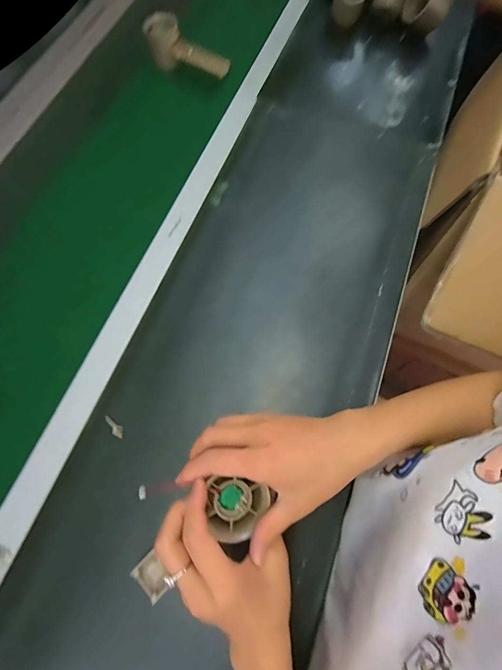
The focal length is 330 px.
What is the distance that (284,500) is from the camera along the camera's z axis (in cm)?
24.9

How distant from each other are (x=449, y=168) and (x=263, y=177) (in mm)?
264

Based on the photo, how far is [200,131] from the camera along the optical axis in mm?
682

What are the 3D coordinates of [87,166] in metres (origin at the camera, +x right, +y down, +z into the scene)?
(-0.329, -0.339, 0.661)

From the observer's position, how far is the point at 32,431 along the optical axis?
1.756 ft

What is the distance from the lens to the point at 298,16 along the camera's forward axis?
609mm

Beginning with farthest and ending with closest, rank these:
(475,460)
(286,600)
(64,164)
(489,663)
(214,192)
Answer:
1. (64,164)
2. (214,192)
3. (286,600)
4. (475,460)
5. (489,663)

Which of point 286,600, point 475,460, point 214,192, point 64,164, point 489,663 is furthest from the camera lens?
point 64,164

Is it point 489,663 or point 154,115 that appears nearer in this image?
point 489,663

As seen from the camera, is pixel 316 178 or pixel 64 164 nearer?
pixel 316 178

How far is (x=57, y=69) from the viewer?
60.5 cm

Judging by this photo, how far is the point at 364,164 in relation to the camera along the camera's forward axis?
503 millimetres

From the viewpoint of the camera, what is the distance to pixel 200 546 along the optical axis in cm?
21.9

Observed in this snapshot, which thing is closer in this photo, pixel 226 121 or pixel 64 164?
pixel 226 121

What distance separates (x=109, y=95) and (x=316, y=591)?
85.1cm

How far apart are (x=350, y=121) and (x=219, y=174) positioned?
0.235 m

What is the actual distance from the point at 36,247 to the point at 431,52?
0.812 m

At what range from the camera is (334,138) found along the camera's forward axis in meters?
0.522

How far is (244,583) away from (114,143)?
0.761 m

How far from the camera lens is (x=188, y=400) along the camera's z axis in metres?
0.423

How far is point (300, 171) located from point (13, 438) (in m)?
0.598

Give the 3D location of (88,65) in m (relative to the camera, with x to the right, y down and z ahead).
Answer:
(-0.302, -0.502, 0.610)

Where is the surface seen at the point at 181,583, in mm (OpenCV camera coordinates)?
(-47, 168, 224)
